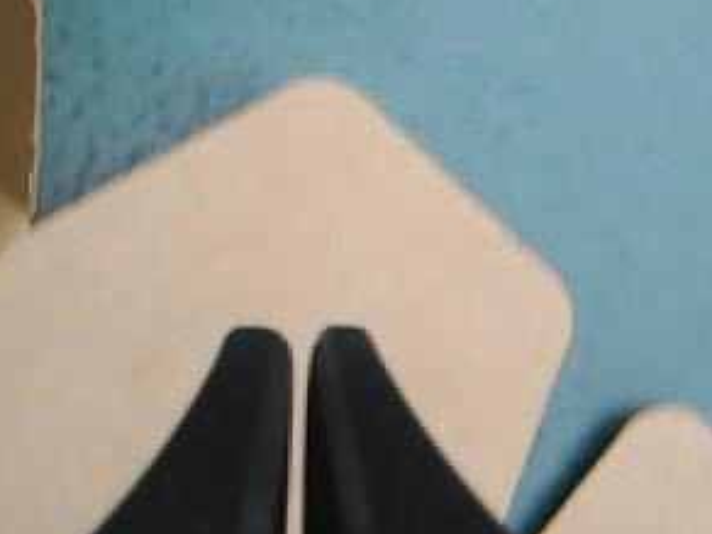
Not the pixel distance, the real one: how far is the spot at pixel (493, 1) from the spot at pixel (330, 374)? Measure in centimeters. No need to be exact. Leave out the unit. 34
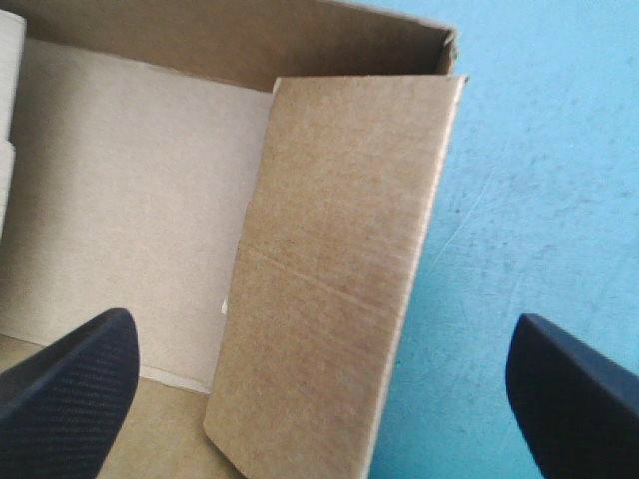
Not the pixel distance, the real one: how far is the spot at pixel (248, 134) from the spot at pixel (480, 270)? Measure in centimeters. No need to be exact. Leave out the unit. 15
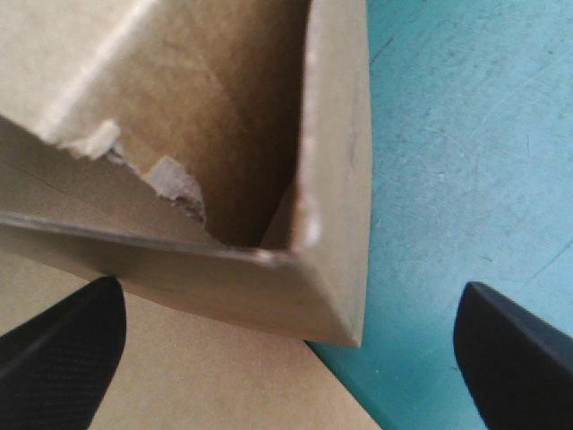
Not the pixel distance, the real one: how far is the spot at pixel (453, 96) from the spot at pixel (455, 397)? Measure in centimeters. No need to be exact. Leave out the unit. 16
